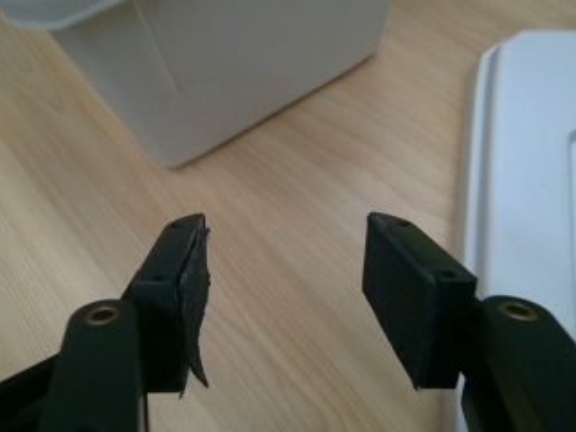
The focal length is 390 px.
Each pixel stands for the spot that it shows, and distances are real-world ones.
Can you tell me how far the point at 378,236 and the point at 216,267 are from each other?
12.4 cm

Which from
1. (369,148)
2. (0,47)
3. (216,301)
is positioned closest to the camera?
(216,301)

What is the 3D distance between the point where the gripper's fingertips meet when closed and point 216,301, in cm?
9.8

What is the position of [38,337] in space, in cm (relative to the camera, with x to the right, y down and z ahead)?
(-13.1, 6.4, 19.4)

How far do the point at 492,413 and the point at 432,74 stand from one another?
0.709ft

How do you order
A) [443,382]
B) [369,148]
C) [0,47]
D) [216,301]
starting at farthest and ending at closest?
[0,47] > [369,148] > [216,301] > [443,382]

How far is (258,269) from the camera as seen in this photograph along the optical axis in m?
0.20

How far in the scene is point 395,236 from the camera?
0.297 feet

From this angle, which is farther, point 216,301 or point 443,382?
point 216,301

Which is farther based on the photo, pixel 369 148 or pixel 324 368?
pixel 369 148

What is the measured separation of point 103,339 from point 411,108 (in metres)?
0.22

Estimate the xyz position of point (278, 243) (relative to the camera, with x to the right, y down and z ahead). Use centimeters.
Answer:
(-0.6, 1.5, 20.6)

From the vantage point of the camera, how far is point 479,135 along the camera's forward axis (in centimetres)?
20.7

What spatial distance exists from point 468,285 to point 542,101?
0.561 ft

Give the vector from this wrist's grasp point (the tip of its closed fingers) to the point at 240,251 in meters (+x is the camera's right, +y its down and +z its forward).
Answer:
(-0.025, 0.012, 0.093)

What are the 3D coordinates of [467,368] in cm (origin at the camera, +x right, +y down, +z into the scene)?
(3.3, 2.8, 7.5)

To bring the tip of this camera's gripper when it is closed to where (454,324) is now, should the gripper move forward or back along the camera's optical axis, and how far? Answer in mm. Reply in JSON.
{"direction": "back", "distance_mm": 38}

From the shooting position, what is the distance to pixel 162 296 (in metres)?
0.07

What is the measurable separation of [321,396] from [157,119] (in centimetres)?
14.7

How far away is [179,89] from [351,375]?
0.15 m

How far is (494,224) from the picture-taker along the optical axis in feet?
0.59

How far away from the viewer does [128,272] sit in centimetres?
20.4

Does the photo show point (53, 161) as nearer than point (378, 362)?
No

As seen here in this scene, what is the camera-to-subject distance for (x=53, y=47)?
0.886ft

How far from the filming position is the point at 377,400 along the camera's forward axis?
17.7 cm

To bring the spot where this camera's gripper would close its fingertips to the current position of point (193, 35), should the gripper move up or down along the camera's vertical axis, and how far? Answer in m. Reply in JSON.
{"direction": "up", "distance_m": 0.078}

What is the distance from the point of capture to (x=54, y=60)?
26.5 cm
